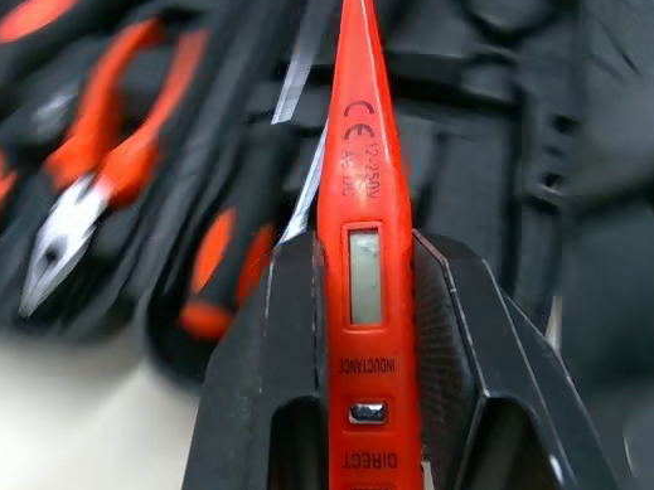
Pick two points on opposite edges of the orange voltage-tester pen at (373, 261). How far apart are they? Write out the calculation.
True span ≈ 1.6 cm
Opposite edges: (321, 263), (412, 261)
Span in pixels = √((412 − 321)² + (263 − 261)²) = 91 px
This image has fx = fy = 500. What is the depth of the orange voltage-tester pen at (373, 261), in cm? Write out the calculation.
Depth = focal length × true span / span in pixels = 500 × 1.6 / 91 = 8.8 cm
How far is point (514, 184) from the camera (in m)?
0.187
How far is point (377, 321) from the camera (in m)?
0.082
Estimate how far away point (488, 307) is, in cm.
6.6
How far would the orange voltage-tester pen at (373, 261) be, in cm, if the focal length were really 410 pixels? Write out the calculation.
Depth = focal length × true span / span in pixels = 410 × 1.6 / 91 = 7.2 cm
